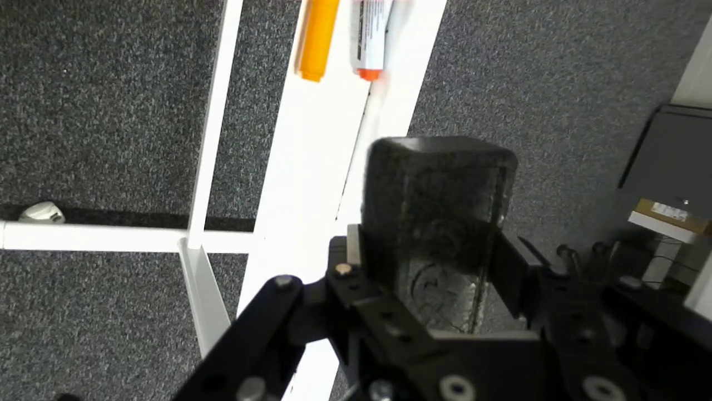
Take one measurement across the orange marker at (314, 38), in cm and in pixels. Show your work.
Actual size ≈ 1.7 cm
Edge pixels: (302, 36), (331, 41)
Size in the image = sqrt((331 - 302)^2 + (41 - 36)^2) = 29 px
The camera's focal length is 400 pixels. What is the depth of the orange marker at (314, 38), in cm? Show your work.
Depth = focal length * actual size / size in the image = 400 * 1.7 / 29 = 23.4 cm
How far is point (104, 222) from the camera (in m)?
0.89
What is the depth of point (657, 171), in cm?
170.8
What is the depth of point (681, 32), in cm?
162.2
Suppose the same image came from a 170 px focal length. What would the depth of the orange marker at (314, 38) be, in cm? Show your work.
Depth = focal length * actual size / size in the image = 170 * 1.7 / 29 = 10.0 cm
